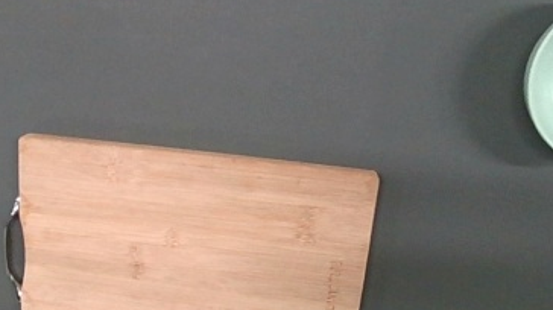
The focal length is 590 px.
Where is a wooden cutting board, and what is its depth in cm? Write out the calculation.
Location: (193, 268)
Opposite edges: (25, 250), (362, 289)
Span in the image = √((362 - 25)² + (289 - 250)²) = 339 px
Physical span ≈ 32.4 cm
Distance from the camera = focal length · physical span / span in the image = 590 · 32.4 / 339 = 56.4 cm
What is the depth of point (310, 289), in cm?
54.7
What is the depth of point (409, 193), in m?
0.525
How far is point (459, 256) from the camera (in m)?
0.533
